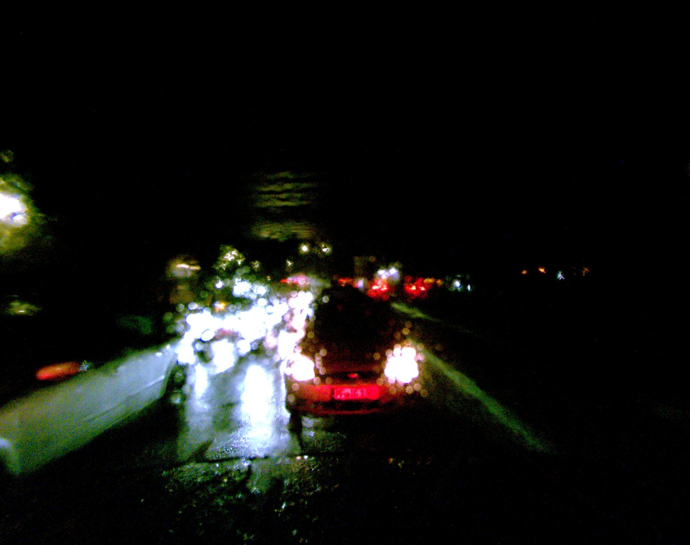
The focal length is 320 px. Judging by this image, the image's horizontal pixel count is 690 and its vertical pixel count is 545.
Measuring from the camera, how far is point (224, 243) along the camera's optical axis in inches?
946

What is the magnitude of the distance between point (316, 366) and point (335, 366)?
0.23 m

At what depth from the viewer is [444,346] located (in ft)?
25.4

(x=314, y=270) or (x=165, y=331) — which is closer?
(x=165, y=331)

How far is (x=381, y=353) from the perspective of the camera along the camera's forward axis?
3.93 metres

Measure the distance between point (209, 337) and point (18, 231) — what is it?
9773 mm

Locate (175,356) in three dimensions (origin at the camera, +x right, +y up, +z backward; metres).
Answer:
(-2.29, -1.14, -4.34)

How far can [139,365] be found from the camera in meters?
3.63

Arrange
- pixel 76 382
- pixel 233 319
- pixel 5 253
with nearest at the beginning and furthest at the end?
1. pixel 76 382
2. pixel 233 319
3. pixel 5 253

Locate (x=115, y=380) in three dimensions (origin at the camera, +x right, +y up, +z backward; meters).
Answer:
(-2.31, -1.09, -3.21)

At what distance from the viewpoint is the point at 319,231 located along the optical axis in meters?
19.6

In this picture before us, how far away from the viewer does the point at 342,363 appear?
11.9 feet

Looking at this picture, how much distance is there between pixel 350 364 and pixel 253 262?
75.9m

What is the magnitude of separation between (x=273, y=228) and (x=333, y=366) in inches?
638

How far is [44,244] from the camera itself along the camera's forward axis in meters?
12.9

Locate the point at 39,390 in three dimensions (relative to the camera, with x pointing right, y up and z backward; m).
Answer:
(-2.54, -0.98, -2.68)

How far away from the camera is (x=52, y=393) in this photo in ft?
7.92

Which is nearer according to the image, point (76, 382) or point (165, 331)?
point (76, 382)

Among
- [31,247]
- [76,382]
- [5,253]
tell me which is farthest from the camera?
[31,247]

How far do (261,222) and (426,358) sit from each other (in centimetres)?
1266

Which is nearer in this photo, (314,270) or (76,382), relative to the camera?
(76,382)

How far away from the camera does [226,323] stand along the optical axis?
26.9 feet

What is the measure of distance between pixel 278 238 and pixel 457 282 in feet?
156
